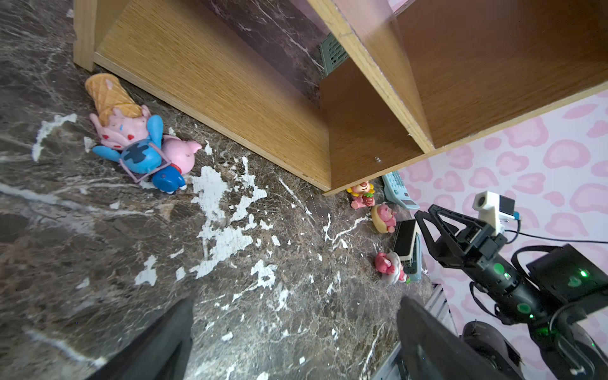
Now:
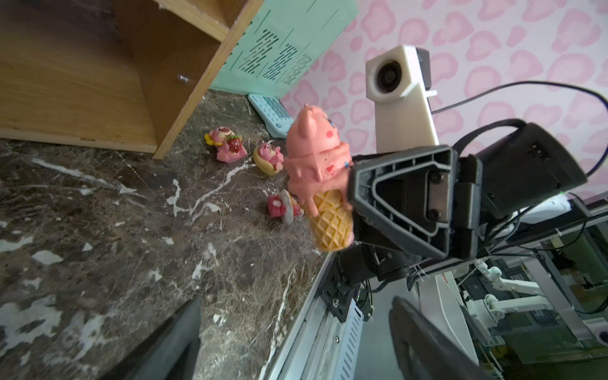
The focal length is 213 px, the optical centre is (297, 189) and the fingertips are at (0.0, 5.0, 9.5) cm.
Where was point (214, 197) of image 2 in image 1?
[346, 236]
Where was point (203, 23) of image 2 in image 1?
[416, 135]
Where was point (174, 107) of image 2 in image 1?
[358, 172]
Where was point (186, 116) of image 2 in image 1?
[363, 180]
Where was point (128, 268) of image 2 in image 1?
[301, 266]
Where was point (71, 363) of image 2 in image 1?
[274, 312]
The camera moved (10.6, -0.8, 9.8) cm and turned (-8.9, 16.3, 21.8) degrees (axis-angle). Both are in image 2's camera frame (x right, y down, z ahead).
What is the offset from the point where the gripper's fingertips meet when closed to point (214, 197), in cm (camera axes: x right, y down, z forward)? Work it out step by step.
Same point in image 1: (346, 236)
Lens distortion: small
Without the rotation = (346, 236) rotated by (8.9, -16.3, -21.8) degrees = (293, 193)
Disparity in x = 293 - 214 = 79 px
Pixels from centre = 293 - 297 = -4 px
Depth = (focal length * move right - pixels from centre * move ahead) / disparity = (213 * 10.6 - (-4) * 9.8) / 79 = (2257.8 - (-39.2)) / 79 = 2297 / 79 = 29.1 cm
Right of the camera = (x - centre x) * depth / focal length = (214 - 297) * 29.1 / 213 = -11.3 cm
Down from the camera = (y - centre y) * depth / focal length = (197 - 189) * 29.1 / 213 = 1.1 cm
From the fingertips = (right, down, depth) - fingertips = (-11.3, 1.1, 29.1) - (0.0, 5.0, 9.5) = (-11.3, -3.9, 19.6) cm
Between the fingers? no
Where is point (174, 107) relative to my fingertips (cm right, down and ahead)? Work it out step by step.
Same point in image 1: (358, 172)
Lens distortion: small
Without the rotation = (358, 172) rotated by (8.9, -16.3, -21.8) degrees = (281, 130)
Disparity in x = 281 - 174 = 107 px
Pixels from centre = 281 - 297 = -16 px
Depth = (focal length * move right - pixels from centre * move ahead) / disparity = (213 * 10.6 - (-16) * 9.8) / 107 = (2257.8 - (-156.8)) / 107 = 2414.6 / 107 = 22.6 cm
Right of the camera: about -13.0 cm
Down from the camera: about -8.2 cm
From the fingertips = (right, down, depth) - fingertips = (-13.0, -8.2, 22.6) - (0.0, 5.0, 9.5) = (-13.0, -13.2, 13.1) cm
Between the fingers? no
